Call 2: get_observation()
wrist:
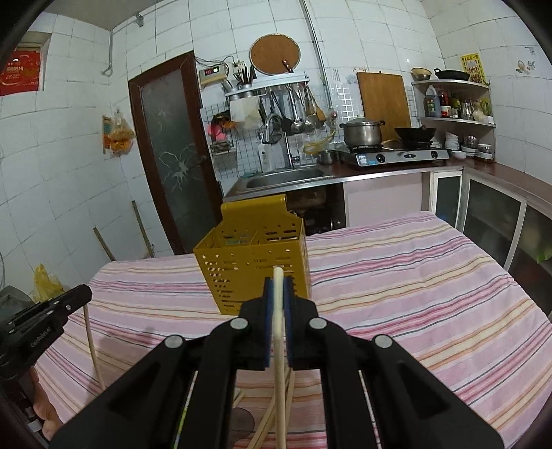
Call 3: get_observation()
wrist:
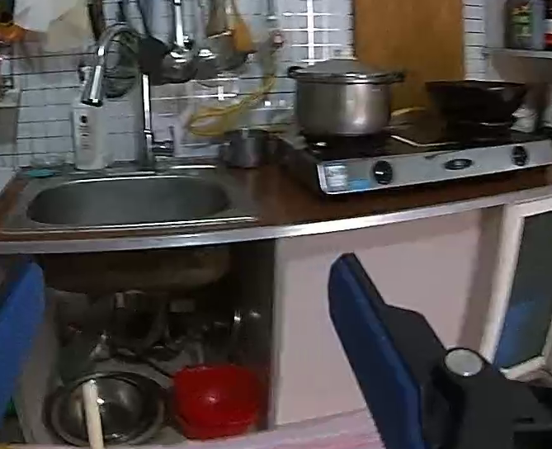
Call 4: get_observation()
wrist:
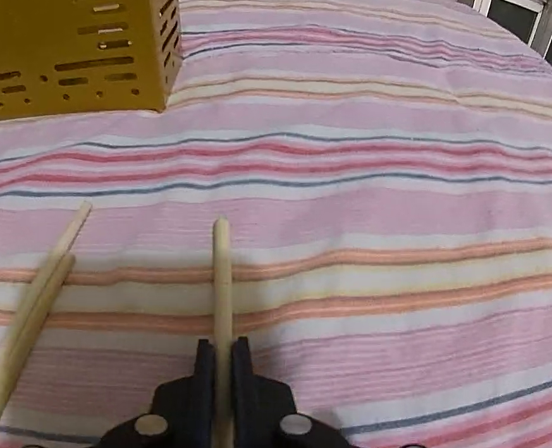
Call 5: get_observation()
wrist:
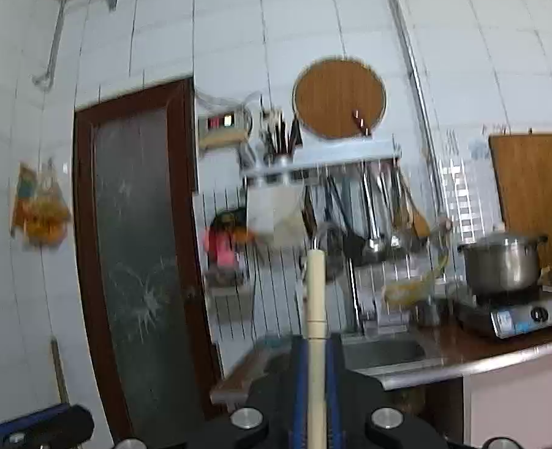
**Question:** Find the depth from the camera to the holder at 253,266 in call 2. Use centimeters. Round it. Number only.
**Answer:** 28

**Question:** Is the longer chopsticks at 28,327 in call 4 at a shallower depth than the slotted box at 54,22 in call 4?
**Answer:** Yes

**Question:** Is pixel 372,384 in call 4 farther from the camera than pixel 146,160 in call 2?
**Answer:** No

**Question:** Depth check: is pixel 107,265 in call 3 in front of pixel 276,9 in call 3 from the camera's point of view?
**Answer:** Yes

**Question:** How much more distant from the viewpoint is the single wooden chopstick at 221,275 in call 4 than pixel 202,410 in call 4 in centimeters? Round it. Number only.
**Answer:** 6

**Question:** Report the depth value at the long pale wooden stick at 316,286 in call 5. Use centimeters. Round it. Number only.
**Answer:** 14

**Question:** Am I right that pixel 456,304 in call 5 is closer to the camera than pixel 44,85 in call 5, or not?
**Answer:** Yes

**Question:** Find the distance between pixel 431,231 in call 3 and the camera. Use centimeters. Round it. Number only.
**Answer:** 118

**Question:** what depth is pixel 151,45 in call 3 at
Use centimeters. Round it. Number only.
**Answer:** 121

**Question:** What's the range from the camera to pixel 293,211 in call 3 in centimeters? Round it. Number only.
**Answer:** 105

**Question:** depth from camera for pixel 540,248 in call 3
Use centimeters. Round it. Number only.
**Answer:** 126

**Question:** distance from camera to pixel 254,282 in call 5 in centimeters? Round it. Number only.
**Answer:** 144

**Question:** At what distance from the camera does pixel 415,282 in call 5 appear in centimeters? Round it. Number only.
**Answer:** 130

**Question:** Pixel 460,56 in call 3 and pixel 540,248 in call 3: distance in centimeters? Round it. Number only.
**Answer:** 73

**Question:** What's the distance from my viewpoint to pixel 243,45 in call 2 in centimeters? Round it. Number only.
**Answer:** 115

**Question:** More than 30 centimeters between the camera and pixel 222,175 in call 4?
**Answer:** No

